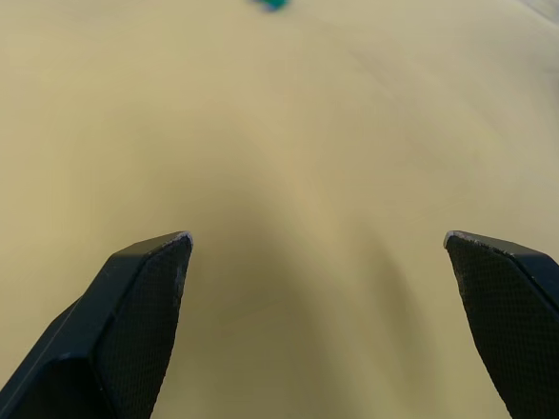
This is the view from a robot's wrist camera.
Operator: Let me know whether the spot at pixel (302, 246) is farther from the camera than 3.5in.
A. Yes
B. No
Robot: A
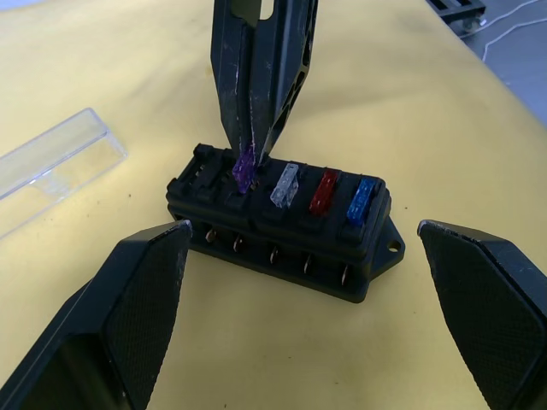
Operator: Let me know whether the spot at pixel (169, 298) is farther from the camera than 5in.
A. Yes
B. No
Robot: B
